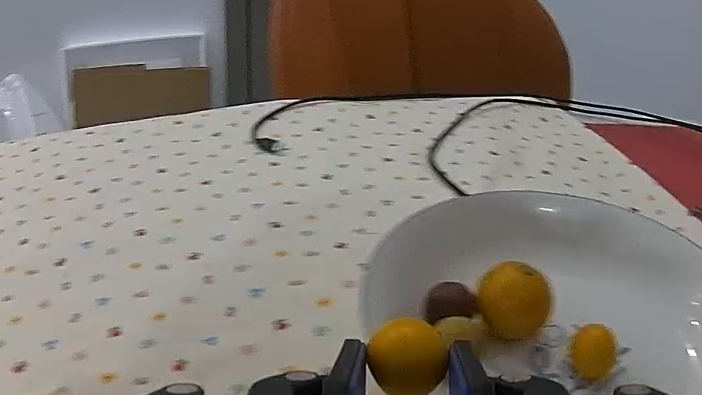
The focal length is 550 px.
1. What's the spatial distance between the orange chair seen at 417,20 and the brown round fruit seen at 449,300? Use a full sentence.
The distance from the orange chair seen at 417,20 to the brown round fruit seen at 449,300 is 22.0in.
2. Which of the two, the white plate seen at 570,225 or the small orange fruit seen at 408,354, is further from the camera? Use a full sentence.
Ranking the white plate seen at 570,225 and the small orange fruit seen at 408,354 by depth, the farther comes out as the white plate.
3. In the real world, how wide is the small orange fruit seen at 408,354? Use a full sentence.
In reality, the small orange fruit seen at 408,354 is 0.9in wide.
